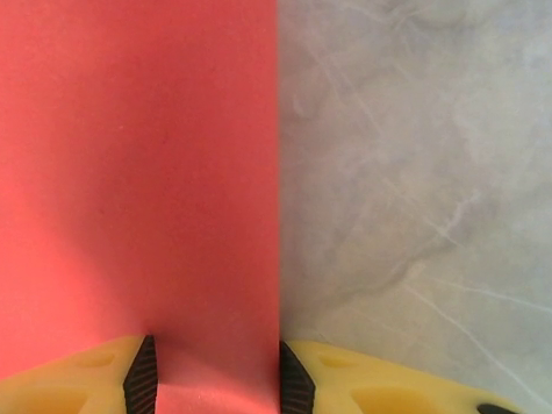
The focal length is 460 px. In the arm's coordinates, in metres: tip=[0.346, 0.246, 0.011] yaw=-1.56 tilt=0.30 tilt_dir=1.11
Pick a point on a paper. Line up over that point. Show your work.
Paper: at (90, 137)
Going straight down, the gripper lands at: (219, 357)
Error right in the picture ≈ -0.024 m
Error up in the picture ≈ 0.045 m
Picture right, in the arm's axes = (cos(yaw), sin(yaw)) = (cos(-1.56), sin(-1.56)) = (0.011, -1.000)
Picture up, in the arm's axes = (-sin(yaw), cos(yaw)) = (1.000, 0.011)
Move = error right × picture right + error up × picture up = -0.024 × (0.011, -1.000) + 0.045 × (1.000, 0.011) = (0.045, 0.024) m
Target = tip + move = (0.346, 0.246) + (0.045, 0.024) = (0.391, 0.270) m
Length of the move = √(0.045² + 0.024²) = 0.051 m
Lined up already (within 0.02 m)? 0.051 ≥ 0.02, so no
